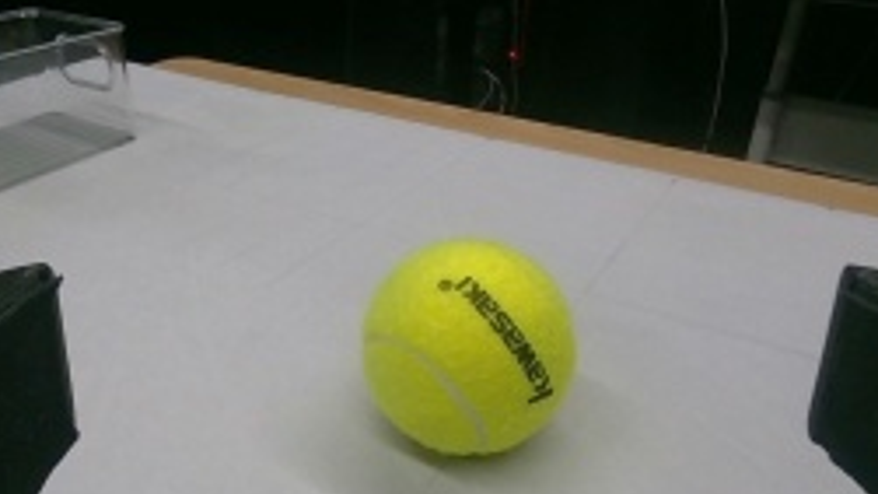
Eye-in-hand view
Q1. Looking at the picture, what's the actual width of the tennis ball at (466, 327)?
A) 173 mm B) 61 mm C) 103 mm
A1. B)

